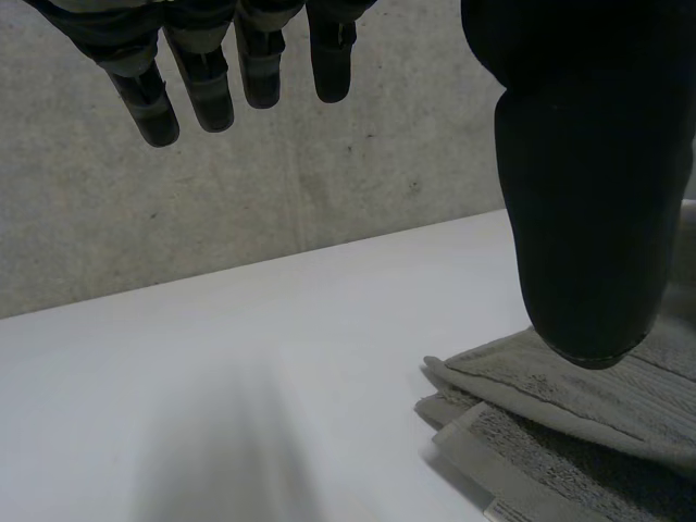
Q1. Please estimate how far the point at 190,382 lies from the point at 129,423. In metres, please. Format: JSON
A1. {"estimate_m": 0.056}

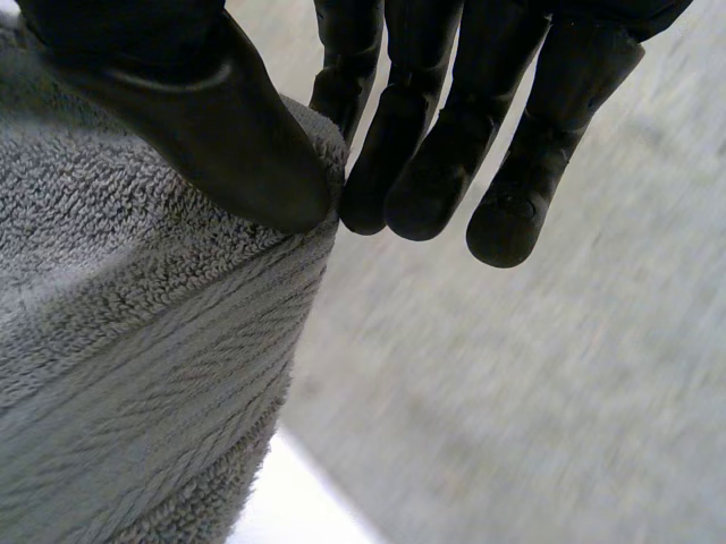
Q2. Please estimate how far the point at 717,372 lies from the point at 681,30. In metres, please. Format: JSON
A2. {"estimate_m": 0.364}

